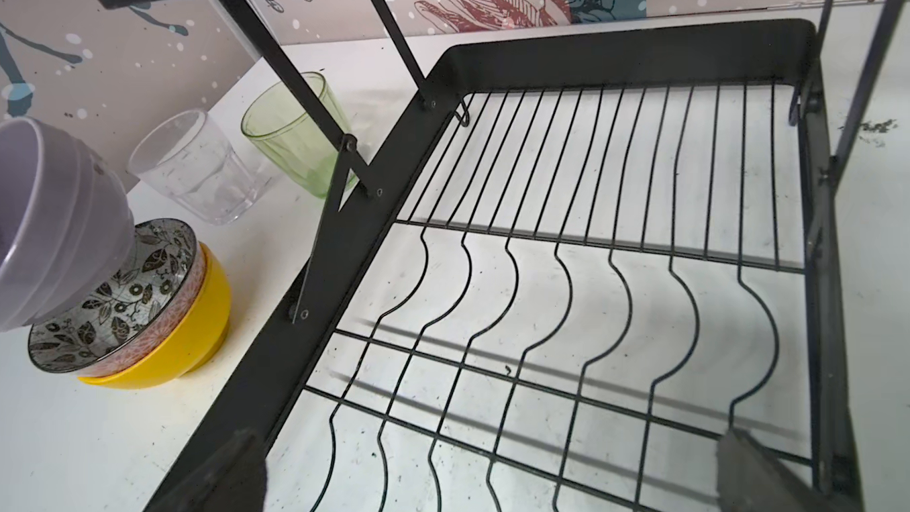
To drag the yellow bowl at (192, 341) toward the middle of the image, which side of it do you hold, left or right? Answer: Right
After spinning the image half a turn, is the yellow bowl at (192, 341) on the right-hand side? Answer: Yes
